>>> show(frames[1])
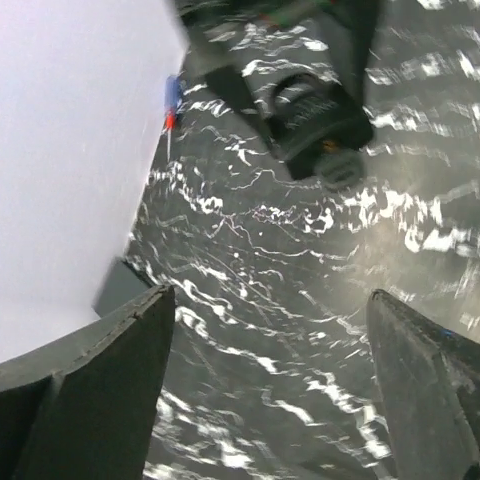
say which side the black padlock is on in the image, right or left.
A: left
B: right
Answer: B
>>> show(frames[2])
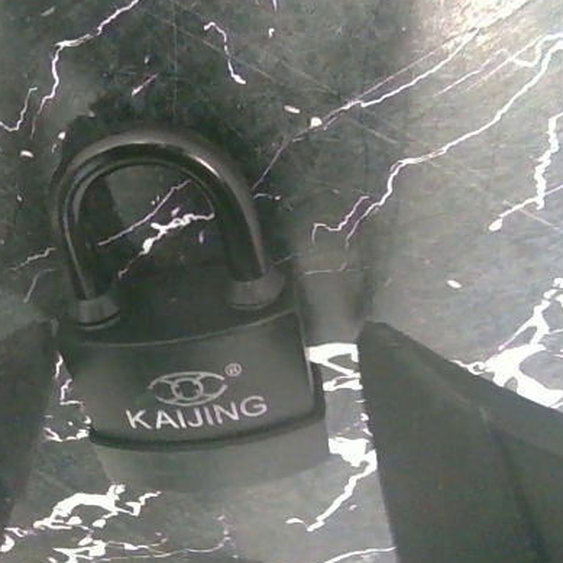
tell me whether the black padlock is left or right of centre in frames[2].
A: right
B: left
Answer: B
